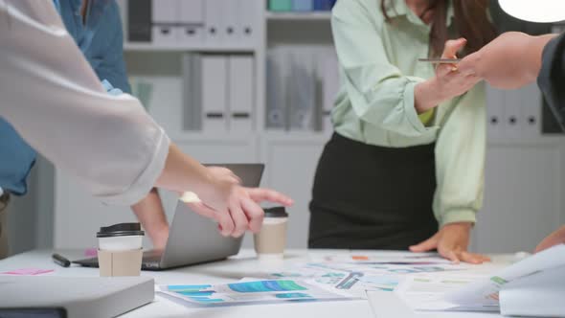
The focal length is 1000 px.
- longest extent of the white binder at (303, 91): 0.30 meters
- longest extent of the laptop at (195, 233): 0.43 meters
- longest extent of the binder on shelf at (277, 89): 0.30 meters
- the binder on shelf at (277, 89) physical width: 0.07 meters
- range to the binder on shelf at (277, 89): 3.71 meters
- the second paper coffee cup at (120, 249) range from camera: 1.89 meters
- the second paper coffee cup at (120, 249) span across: 0.08 meters
